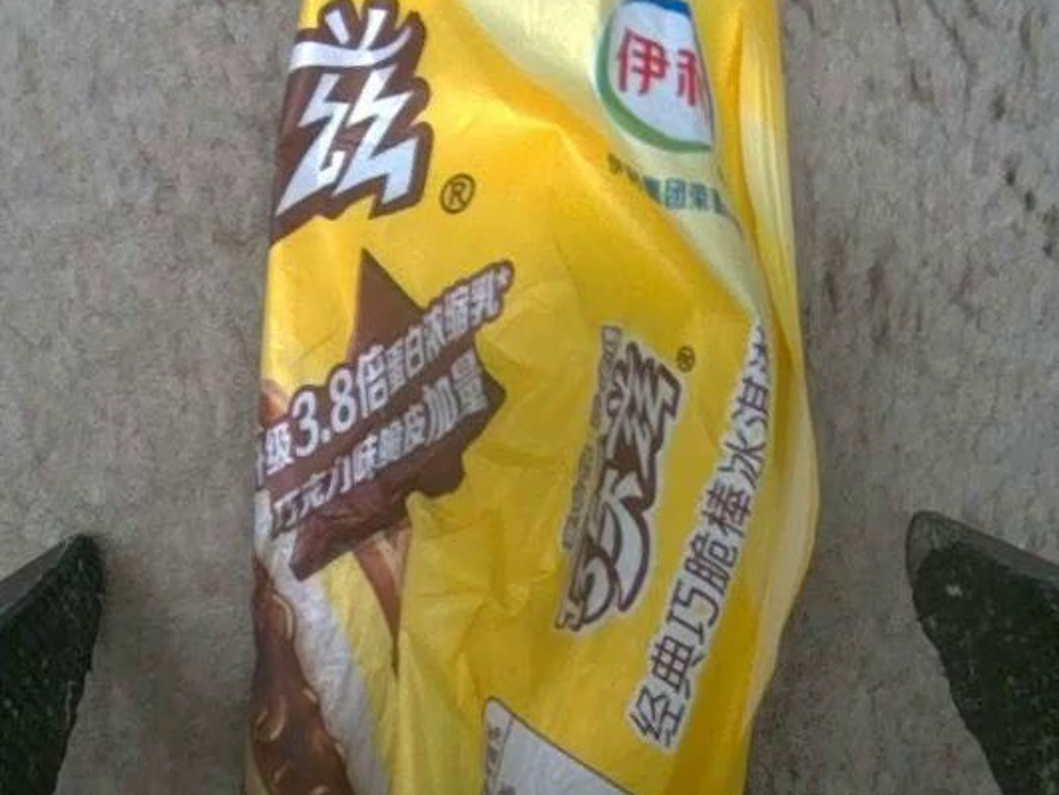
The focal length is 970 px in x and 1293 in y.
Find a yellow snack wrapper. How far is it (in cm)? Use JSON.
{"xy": [524, 576], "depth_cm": 10.8}
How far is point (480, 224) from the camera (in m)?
0.11
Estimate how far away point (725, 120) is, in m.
0.12
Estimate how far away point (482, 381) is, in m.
0.11
